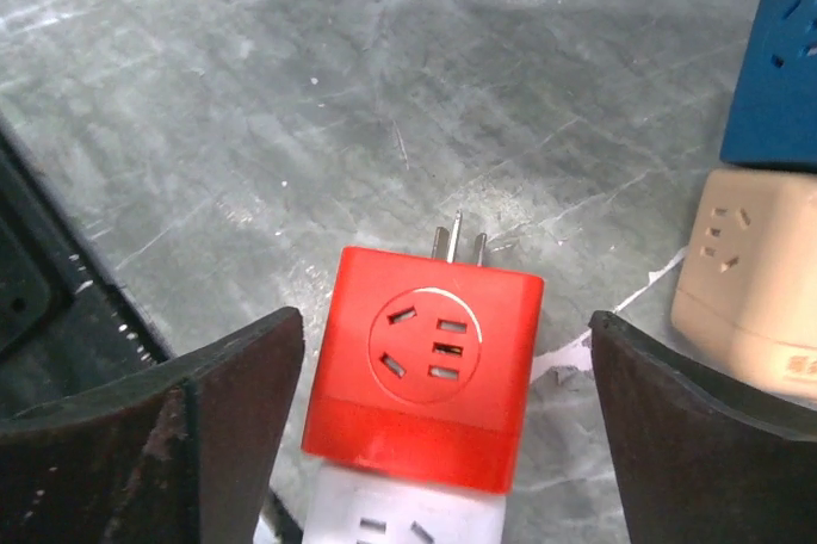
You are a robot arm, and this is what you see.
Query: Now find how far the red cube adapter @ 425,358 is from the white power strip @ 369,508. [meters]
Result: It comes to 0.046 metres.
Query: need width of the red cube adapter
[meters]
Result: My estimate is 0.057 metres.
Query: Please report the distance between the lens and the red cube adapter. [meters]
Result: The depth is 0.140 metres.
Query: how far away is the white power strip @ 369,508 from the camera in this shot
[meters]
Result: 0.144 metres from the camera.
